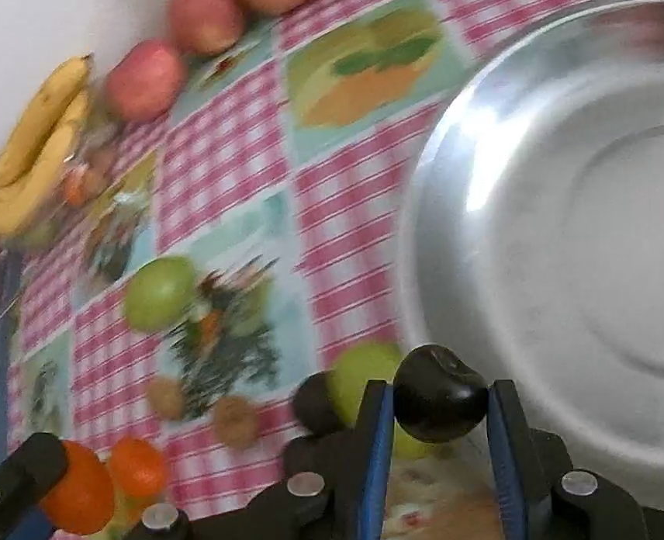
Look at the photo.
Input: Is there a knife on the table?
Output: No, there is no knife in view.
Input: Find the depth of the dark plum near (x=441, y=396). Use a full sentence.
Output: The camera is separated from the dark plum near (x=441, y=396) by 4.5 in.
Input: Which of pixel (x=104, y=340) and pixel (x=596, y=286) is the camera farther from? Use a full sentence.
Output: Of pixel (x=104, y=340) and pixel (x=596, y=286), the more remote from the camera is pixel (x=104, y=340).
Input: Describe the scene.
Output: A gripper with dark jaws and blue inner edges holds a dark, round fruit beside a large shiny metal dish. The table has a pink checked cloth with printed fruit pictures. Bananas, reddish fruits, green fruits, orange fruits and brown nut-like items are spread around.
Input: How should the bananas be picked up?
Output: Grip them gently, since they bruise easily under pressure.
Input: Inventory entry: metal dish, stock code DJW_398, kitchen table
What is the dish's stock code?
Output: The dish's stock code is DJW_398.
